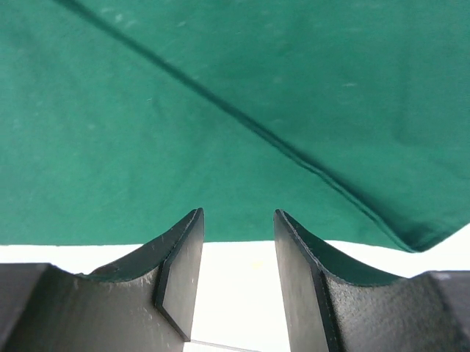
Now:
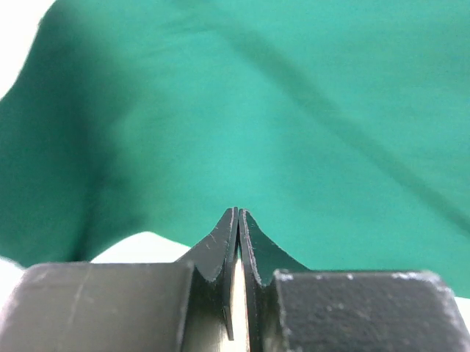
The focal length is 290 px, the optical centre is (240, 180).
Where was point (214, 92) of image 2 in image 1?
out of view
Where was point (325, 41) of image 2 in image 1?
out of view
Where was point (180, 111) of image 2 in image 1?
out of view
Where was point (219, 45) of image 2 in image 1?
out of view
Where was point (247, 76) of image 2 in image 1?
out of view
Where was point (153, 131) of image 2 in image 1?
out of view
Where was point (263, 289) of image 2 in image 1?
on the gripper
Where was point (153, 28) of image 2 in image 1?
out of view
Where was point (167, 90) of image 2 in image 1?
out of view
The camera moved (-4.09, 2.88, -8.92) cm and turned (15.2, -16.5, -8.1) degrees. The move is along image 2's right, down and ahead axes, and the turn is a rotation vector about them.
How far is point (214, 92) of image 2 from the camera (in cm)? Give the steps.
Match in image 1: out of view, so can't triangulate
Depth ≈ 29.5 cm
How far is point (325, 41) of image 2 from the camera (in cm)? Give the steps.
Match in image 1: out of view, so can't triangulate
Depth ≈ 23.2 cm
